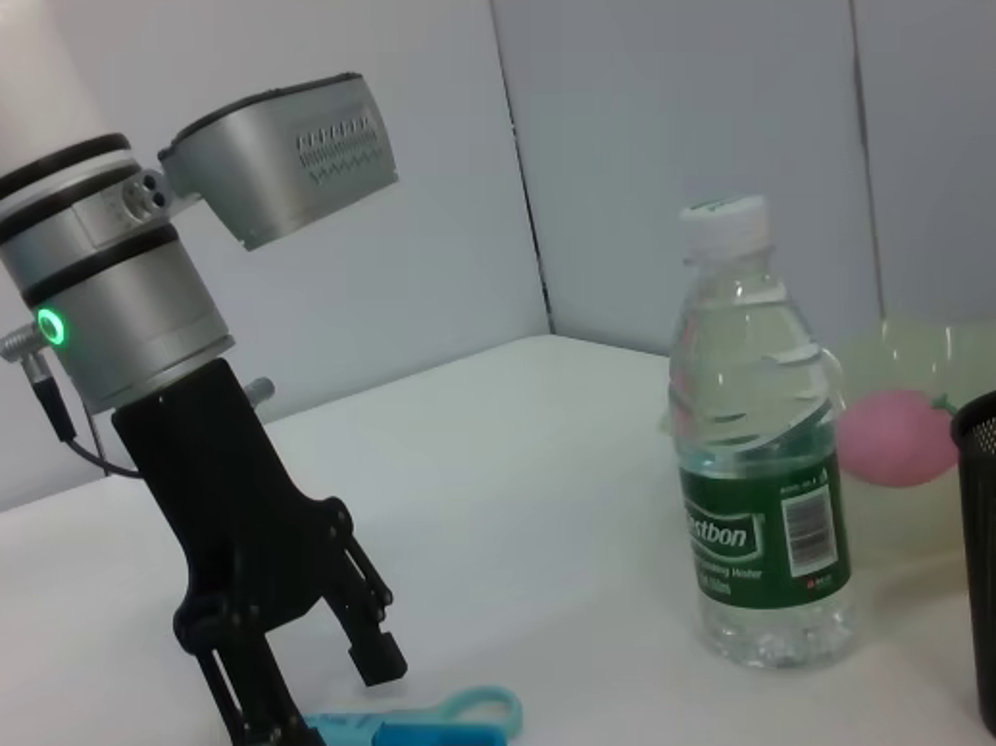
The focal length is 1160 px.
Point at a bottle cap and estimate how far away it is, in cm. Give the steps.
Pixel: (727, 227)
Opposite edges: (687, 236), (767, 222)
Apparent size = sqrt((767 - 687)^2 + (236 - 222)^2) = 81 px
Real size: about 2.8 cm
Depth = focal length * real size / apparent size = 1160 * 2.8 / 81 = 40.1 cm
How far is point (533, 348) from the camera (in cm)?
102.9
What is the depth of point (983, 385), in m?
0.612
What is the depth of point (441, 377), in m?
0.989
